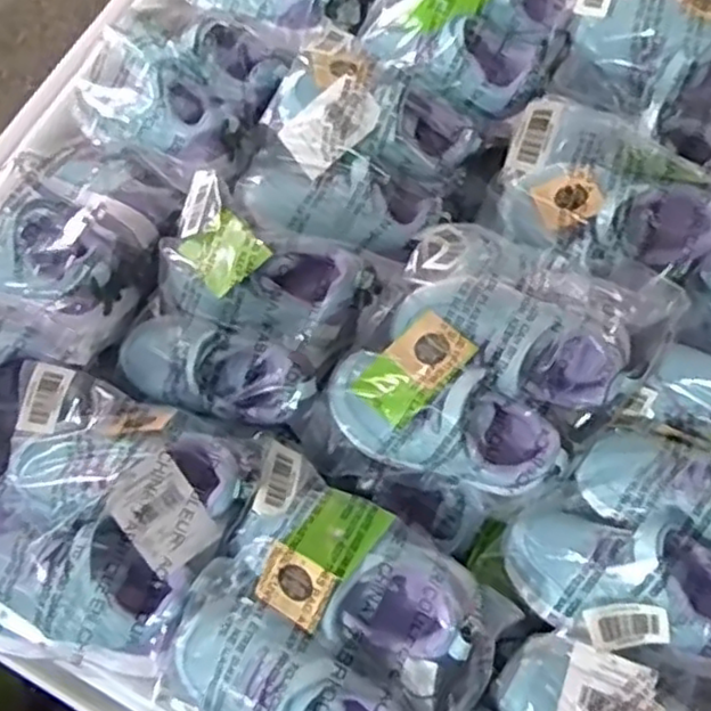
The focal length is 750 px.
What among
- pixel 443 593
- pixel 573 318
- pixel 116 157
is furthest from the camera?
pixel 116 157

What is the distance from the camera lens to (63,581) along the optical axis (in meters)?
0.463

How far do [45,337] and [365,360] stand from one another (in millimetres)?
249

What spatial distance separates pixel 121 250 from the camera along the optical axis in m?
0.570

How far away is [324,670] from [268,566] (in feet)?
0.217

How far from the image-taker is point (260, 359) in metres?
0.533

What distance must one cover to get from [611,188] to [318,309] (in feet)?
0.739

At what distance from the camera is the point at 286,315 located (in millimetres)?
534

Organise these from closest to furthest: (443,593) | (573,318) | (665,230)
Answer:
(443,593) → (573,318) → (665,230)

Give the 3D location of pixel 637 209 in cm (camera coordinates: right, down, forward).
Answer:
(20.0, -10.4, 54.4)

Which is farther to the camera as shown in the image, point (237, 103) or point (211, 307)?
point (237, 103)

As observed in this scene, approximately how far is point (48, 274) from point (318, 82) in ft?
0.869

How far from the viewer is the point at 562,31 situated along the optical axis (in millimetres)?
651

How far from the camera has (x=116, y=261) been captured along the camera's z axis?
1.865ft

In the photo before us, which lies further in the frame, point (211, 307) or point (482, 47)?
point (482, 47)

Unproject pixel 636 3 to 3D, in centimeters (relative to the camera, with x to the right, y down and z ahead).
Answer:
(21.8, -27.3, 59.6)

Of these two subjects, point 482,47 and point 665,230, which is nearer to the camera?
point 665,230

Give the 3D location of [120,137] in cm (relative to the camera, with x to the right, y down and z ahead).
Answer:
(-20.0, -18.6, 63.6)

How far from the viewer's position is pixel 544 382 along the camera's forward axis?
0.515 metres

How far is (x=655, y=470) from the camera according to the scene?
1.668ft

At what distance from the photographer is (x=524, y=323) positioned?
1.605ft

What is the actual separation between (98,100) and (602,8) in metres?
0.419

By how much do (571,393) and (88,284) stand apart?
13.80 inches
